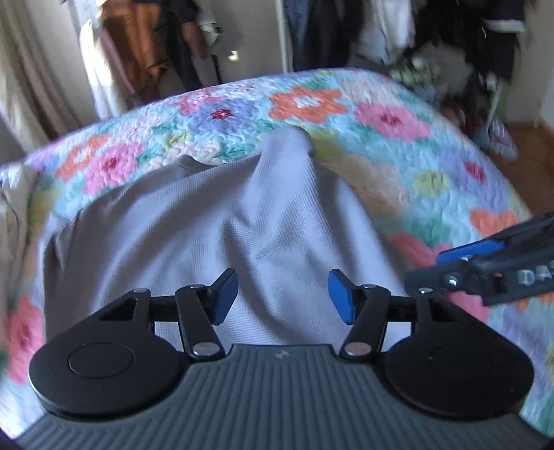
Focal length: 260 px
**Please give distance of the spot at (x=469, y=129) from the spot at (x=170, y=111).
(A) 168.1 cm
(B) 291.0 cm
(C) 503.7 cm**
(A)

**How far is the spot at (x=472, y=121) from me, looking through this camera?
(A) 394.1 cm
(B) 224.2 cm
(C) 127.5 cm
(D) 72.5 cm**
(C)

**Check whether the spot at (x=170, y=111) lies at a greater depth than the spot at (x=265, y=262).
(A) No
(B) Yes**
(B)

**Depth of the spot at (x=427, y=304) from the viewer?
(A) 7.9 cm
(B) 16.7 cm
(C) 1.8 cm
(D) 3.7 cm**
(A)

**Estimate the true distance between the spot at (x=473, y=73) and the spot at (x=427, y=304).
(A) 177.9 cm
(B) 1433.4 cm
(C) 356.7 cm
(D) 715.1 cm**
(A)

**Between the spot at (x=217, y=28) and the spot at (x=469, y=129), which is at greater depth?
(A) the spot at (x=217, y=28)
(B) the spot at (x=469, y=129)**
(B)

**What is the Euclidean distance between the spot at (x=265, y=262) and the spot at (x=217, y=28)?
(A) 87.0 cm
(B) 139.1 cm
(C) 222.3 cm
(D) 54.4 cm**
(A)

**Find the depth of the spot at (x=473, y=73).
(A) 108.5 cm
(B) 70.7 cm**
(A)

